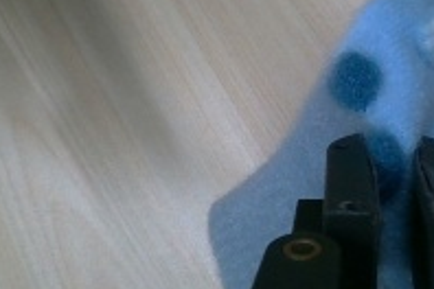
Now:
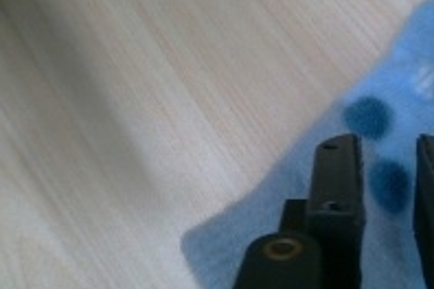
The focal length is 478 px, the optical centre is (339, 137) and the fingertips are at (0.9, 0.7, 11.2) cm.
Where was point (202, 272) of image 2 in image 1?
[221, 242]
